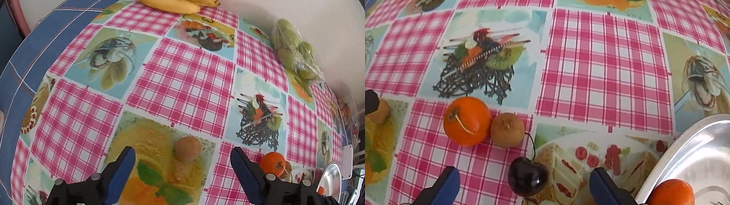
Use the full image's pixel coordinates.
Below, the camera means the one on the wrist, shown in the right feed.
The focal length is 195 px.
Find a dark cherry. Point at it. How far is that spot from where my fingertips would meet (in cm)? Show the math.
Where the fingertips would meet: pixel (524, 168), depth ≈ 12.9 cm
Dark cherry: pixel (527, 175), depth ≈ 12.0 cm
Forward = object depth − fingertip depth = 12.0 − 12.9 = -0.9 cm
Right of the fingertips ≈ 0.2 cm
Down from the fingertips ≈ 0.3 cm
Distance = √(forward² + right² + down²) = √((-0.9)² + 0.2² + 0.3²) = 1.0 cm
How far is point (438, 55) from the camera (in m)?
0.19
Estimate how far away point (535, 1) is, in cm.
19.9
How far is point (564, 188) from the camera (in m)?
0.13
